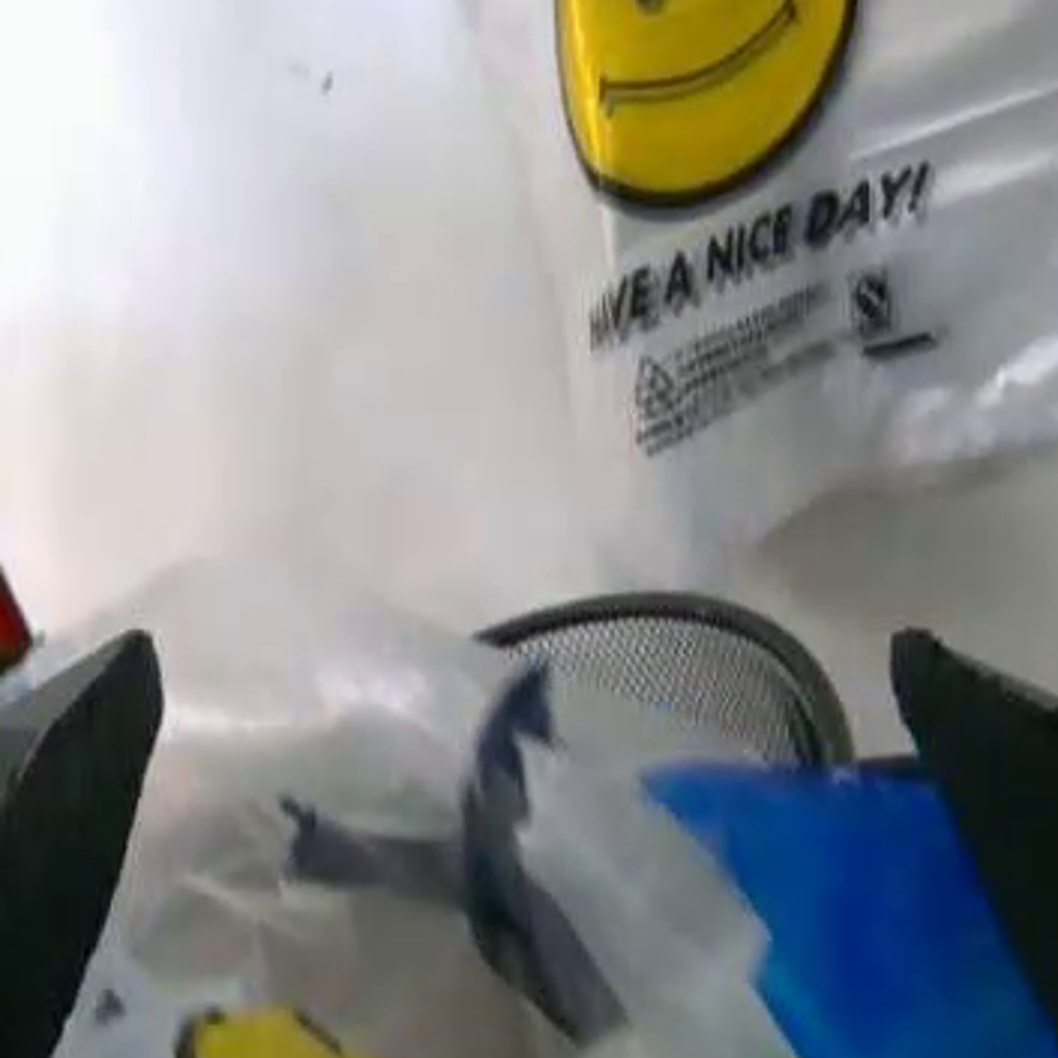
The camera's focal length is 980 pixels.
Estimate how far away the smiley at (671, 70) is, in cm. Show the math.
Real size ≈ 13.3 cm
Endpoints: (561, 70), (840, 70)
Size in pixels = 840 - 561 = 279 px
Depth = focal length · real size / size in pixels = 980 · 13.3 / 279 = 46.7 cm
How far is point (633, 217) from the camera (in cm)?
44.3
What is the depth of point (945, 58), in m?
0.43
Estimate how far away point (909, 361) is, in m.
0.47
